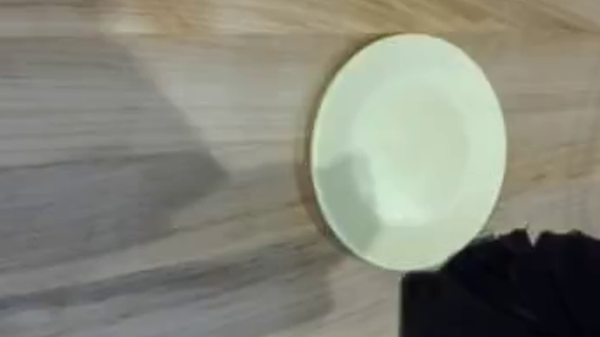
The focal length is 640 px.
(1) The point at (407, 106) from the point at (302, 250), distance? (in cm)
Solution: 8.5
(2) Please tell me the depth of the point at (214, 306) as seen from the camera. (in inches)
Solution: 10.9
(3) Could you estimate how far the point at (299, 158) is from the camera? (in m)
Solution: 0.290
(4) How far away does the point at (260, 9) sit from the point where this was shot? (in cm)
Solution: 27.8
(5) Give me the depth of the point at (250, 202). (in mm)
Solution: 281
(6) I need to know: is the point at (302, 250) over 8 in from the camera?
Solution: yes
